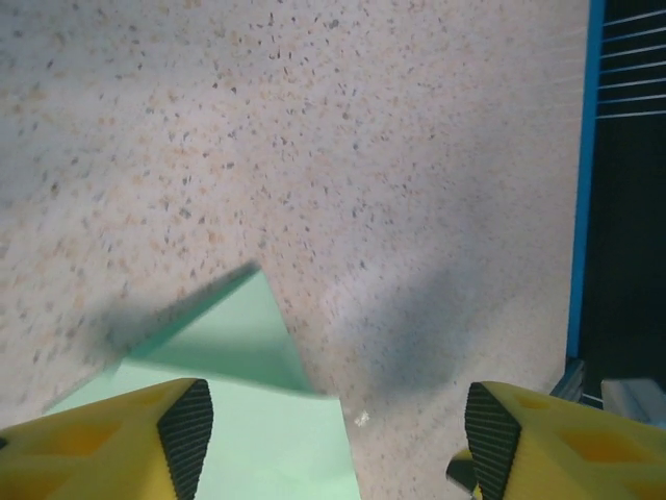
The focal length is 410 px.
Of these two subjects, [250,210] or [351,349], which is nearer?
[250,210]

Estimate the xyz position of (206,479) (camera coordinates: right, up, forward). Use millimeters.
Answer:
(-59, -107, 187)

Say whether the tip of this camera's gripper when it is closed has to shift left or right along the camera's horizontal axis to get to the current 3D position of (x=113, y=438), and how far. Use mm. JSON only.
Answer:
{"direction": "left", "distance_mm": 37}

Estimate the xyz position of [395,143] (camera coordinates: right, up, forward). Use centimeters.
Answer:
(3.8, 6.4, 24.6)

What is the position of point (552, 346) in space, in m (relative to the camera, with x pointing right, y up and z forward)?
(0.281, -0.124, 0.515)

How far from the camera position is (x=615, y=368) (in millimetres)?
611

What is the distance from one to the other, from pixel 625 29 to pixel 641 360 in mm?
450

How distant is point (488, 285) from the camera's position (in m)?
0.362

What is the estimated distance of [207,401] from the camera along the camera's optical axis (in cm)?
9.0

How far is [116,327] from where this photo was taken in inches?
5.93

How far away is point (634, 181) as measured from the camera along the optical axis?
1.732ft

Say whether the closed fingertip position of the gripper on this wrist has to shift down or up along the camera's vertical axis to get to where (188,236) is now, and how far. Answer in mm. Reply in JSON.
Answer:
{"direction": "up", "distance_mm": 39}

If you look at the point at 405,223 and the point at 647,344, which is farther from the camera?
the point at 647,344

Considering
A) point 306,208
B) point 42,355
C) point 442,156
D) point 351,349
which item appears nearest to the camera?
point 42,355

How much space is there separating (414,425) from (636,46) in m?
0.524

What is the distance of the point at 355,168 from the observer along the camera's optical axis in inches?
8.87

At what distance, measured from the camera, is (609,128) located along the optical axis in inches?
20.90

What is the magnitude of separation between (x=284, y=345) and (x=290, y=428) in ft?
0.131

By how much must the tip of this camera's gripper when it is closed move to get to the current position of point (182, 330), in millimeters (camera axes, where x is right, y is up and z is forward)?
(-64, 0, 76)

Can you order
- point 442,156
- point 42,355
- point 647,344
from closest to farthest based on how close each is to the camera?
point 42,355
point 442,156
point 647,344

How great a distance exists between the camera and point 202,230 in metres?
0.169

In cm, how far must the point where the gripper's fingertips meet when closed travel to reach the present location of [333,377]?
15.0

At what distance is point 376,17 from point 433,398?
0.272 m

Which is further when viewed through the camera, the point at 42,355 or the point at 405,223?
the point at 405,223

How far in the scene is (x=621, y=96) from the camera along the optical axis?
51.2cm

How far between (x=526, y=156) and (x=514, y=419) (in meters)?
0.364

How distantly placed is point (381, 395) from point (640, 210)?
0.480 m
